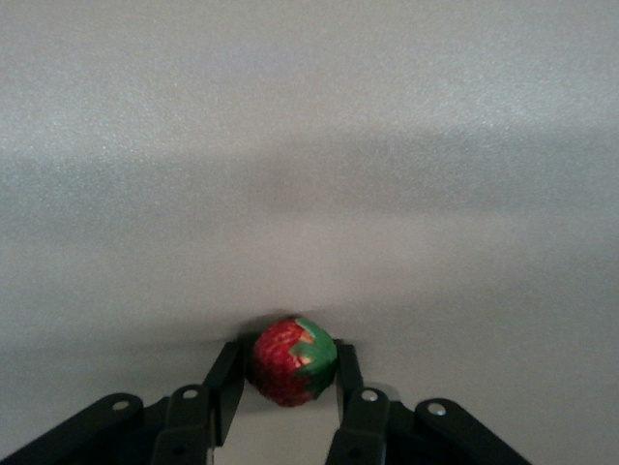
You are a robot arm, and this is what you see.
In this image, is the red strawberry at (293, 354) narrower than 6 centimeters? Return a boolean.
True

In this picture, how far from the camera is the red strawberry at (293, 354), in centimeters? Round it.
14

